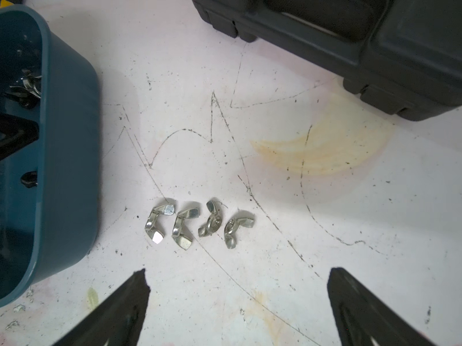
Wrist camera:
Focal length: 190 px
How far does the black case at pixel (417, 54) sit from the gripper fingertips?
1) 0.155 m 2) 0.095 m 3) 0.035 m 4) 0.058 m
1

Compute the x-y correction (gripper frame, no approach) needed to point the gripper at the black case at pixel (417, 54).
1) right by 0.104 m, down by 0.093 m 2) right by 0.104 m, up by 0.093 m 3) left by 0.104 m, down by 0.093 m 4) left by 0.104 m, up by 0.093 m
2

